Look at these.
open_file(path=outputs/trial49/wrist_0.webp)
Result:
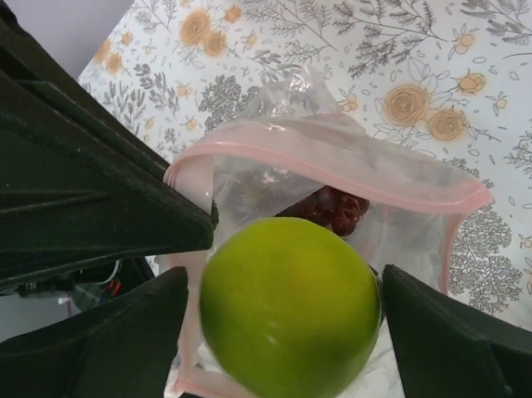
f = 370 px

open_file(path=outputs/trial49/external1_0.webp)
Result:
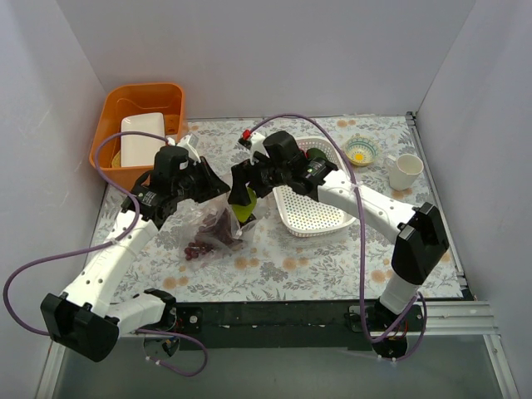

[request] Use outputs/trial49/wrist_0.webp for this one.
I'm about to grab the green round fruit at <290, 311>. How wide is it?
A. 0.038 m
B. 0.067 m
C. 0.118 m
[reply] B. 0.067 m
